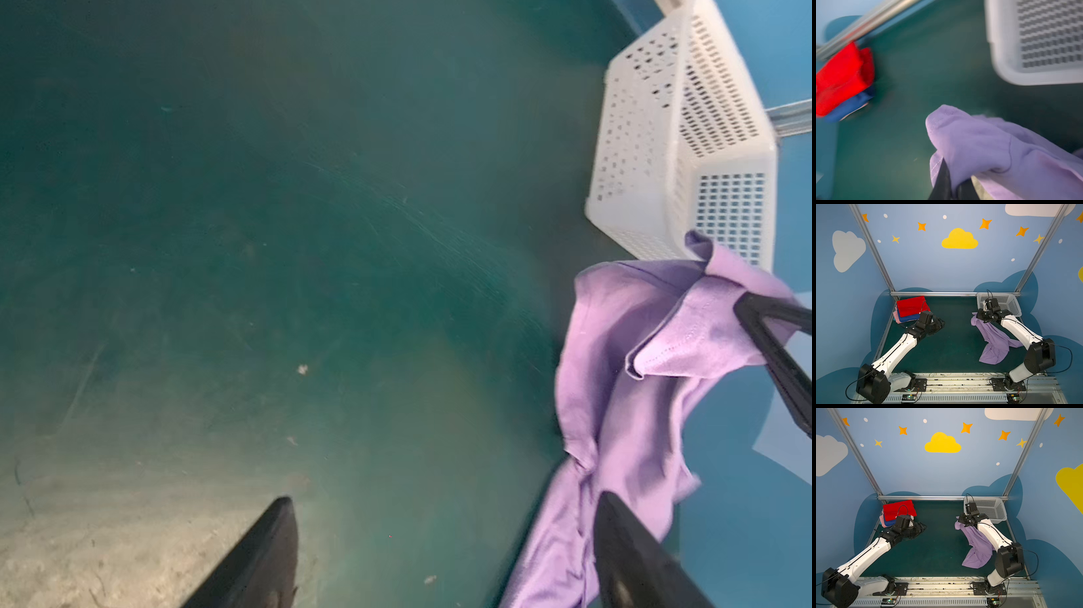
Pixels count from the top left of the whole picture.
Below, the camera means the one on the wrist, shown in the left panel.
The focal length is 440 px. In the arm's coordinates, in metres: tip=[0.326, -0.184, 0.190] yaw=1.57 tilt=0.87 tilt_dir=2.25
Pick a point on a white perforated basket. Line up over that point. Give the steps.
White perforated basket: at (676, 132)
Where the gripper would land: (203, 367)
Offset right in the image ≈ 0.339 m
Offset up in the image ≈ 0.154 m
Image right, in the arm's axes = (cos(yaw), sin(yaw)) = (cos(1.57), sin(1.57)) = (0.001, 1.000)
Image up, in the arm's axes = (-sin(yaw), cos(yaw)) = (-1.000, 0.001)
Move = offset right × image right + offset up × image up = 0.339 × (0.001, 1.000) + 0.154 × (-1.000, 0.001) = (-0.154, 0.339) m
Target = tip + move = (0.326, -0.184) + (-0.154, 0.339) = (0.172, 0.155) m
Length of the move = √((-0.154)² + 0.339²) = 0.372 m
Lined up to begin with (within 0.02 m)? 0.372 ≥ 0.02, so no
